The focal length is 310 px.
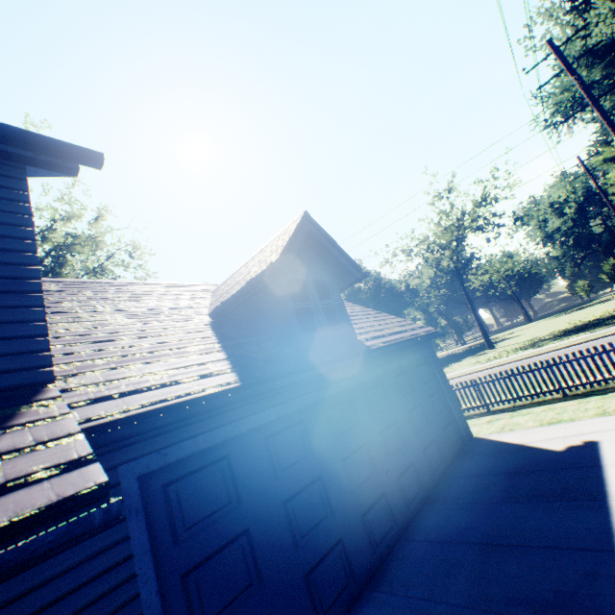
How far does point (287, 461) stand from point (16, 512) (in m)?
3.42

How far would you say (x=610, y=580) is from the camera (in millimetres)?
3461

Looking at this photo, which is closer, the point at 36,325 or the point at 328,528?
the point at 36,325

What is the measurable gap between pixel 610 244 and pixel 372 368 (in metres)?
87.1

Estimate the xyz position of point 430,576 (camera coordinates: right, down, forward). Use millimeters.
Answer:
(1796, 3937, 4508)

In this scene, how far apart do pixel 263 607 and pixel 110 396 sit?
308 centimetres

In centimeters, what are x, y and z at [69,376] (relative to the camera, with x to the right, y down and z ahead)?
(-289, 84, 374)

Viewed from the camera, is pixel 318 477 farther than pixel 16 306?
Yes

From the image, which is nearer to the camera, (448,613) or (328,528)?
(448,613)

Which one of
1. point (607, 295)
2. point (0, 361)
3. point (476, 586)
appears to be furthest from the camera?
point (607, 295)

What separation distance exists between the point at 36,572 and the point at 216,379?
235 cm

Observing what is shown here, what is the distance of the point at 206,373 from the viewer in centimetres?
445

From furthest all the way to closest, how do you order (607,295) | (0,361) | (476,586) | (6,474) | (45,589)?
1. (607,295)
2. (476,586)
3. (0,361)
4. (45,589)
5. (6,474)

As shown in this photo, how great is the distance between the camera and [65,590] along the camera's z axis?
8.54 feet

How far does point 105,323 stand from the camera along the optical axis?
5.66m

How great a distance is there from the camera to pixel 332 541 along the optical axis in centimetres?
466

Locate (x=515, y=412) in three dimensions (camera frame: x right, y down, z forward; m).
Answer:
(7.15, 3.61, 10.56)

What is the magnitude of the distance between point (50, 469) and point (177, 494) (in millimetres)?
1738

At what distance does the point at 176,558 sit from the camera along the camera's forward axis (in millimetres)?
3254

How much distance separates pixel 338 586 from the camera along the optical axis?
14.5 feet

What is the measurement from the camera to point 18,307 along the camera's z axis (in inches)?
125

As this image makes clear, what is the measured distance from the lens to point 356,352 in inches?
263

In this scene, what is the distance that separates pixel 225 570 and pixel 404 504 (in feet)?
13.1
